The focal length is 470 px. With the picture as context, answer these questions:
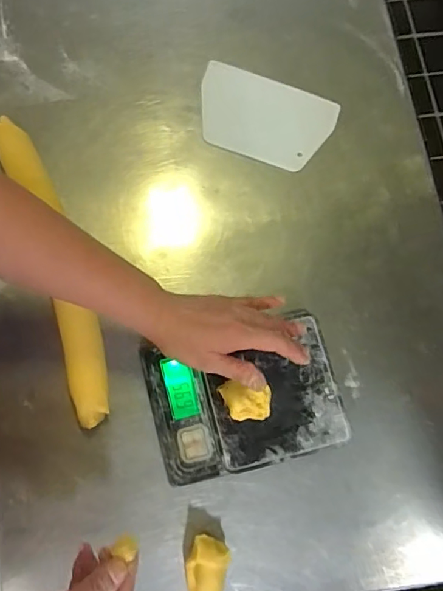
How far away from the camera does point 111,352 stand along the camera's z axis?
554 millimetres

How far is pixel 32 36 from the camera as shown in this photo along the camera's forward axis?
595 millimetres

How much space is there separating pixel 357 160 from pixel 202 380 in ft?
1.161

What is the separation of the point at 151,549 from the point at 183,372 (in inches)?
7.61

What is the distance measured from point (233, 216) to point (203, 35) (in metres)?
0.264

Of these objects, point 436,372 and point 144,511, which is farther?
point 436,372

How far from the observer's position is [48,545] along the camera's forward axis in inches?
20.32

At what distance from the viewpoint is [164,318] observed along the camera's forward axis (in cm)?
43.5

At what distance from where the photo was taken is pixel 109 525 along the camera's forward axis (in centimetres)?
52.9

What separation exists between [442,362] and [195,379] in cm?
30.0

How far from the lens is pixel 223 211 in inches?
23.74

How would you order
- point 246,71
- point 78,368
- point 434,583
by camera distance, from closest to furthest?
point 78,368, point 434,583, point 246,71

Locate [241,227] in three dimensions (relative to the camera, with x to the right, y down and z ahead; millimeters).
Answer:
(22, -90, 604)

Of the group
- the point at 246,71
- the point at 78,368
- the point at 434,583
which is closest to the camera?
the point at 78,368

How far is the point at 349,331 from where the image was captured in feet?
1.972

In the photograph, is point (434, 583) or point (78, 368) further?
point (434, 583)

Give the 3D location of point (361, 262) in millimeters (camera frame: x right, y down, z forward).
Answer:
(169, -45, 614)

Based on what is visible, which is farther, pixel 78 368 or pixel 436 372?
pixel 436 372

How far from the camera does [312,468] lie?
57.0 cm

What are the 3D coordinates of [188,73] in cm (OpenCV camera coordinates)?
(-4.8, -30.4, 62.1)

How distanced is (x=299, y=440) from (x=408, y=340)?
19.0 centimetres

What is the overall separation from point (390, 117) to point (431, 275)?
220 mm

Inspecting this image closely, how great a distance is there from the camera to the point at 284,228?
610 millimetres
